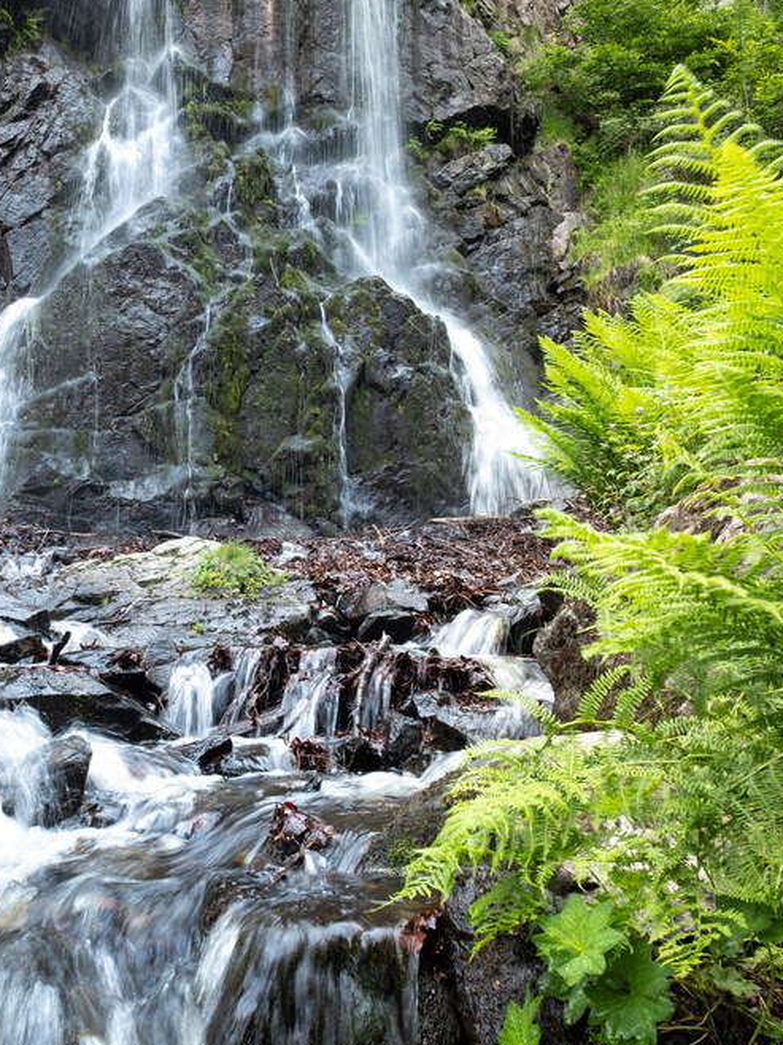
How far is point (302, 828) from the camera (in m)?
4.068
